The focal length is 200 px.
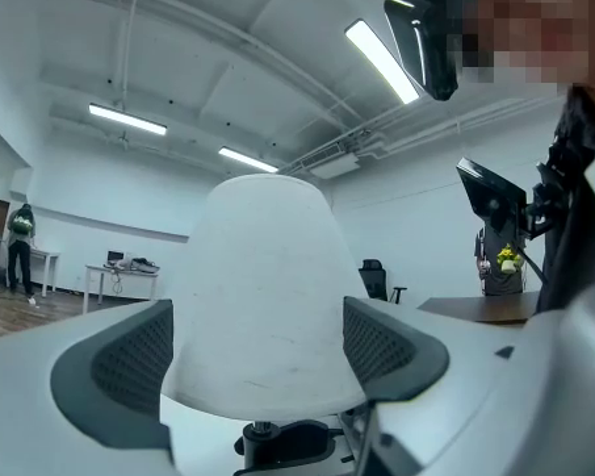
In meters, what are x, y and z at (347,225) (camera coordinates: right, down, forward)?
(1.059, -0.249, 4.246)

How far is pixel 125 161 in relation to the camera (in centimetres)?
281.2

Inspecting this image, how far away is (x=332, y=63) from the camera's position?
82.11 inches

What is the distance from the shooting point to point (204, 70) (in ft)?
6.426

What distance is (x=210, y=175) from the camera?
4.114 m

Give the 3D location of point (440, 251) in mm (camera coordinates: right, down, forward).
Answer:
(2289, 282, 2978)

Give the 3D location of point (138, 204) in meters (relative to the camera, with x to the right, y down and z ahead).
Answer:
(-3.070, -0.563, 3.049)

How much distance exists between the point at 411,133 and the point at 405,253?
6.611 ft

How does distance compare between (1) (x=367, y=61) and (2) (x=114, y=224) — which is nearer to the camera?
(1) (x=367, y=61)

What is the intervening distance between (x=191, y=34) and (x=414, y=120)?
3.533m

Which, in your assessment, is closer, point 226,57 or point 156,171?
point 226,57

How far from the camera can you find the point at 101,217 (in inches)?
101.64

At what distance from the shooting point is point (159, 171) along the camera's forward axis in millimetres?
3303

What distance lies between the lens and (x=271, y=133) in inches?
138.99

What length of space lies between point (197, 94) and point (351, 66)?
2.399 metres

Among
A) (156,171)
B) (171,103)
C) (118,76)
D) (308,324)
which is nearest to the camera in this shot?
(308,324)

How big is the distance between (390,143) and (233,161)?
3237mm

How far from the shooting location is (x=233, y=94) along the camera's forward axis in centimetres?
246.8

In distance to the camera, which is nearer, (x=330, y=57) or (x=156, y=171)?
(x=330, y=57)

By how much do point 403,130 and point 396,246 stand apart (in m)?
2.006

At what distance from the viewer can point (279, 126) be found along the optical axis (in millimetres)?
3360

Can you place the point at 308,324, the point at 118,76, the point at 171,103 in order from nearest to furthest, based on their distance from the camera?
the point at 308,324, the point at 118,76, the point at 171,103

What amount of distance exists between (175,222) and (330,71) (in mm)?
3900
